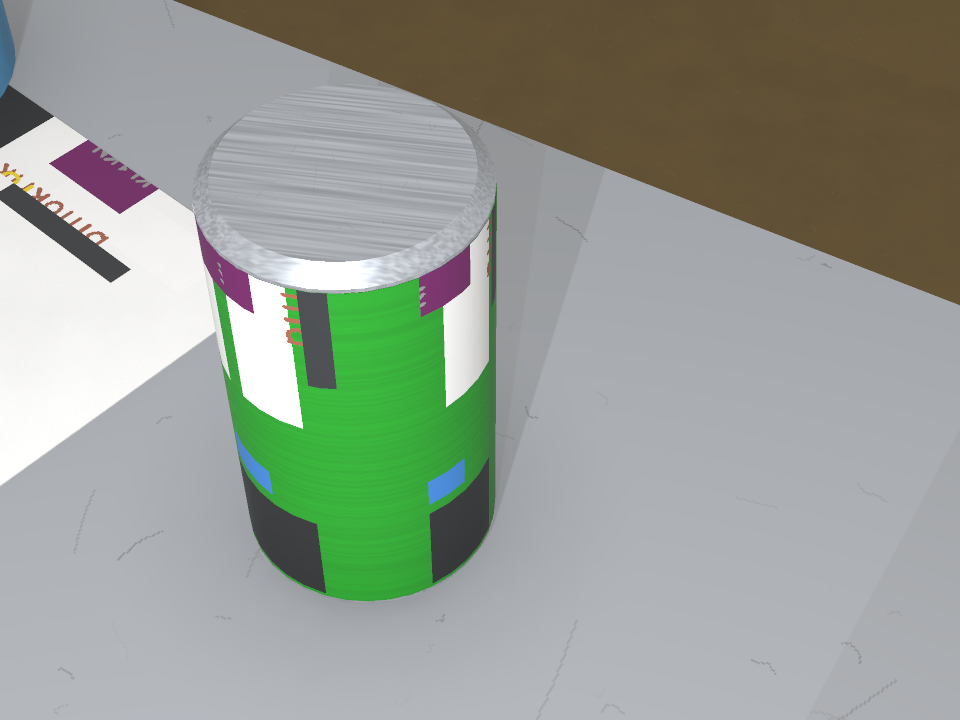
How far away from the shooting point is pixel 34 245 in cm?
50.6

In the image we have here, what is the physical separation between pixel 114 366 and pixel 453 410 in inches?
5.66

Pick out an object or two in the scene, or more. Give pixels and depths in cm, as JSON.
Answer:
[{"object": "can", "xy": [357, 333], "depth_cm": 33.7}]

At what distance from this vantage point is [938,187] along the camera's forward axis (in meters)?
1.60

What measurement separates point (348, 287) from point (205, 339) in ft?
0.53

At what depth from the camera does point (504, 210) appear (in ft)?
1.70

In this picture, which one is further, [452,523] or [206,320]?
[206,320]

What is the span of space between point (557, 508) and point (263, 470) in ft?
0.29

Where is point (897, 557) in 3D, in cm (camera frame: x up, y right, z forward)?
(-5.2, 11.1, 42.5)

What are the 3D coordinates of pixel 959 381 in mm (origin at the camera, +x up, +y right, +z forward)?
(-6, 139, 467)

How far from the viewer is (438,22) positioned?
70.18 inches

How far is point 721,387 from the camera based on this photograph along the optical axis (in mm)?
465

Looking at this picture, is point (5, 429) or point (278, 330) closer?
point (278, 330)

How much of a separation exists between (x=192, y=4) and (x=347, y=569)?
1506 mm

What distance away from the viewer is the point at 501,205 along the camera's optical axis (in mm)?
518

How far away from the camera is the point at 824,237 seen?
1.55 m

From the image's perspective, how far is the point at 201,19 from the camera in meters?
0.59

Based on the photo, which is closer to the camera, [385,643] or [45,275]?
[385,643]
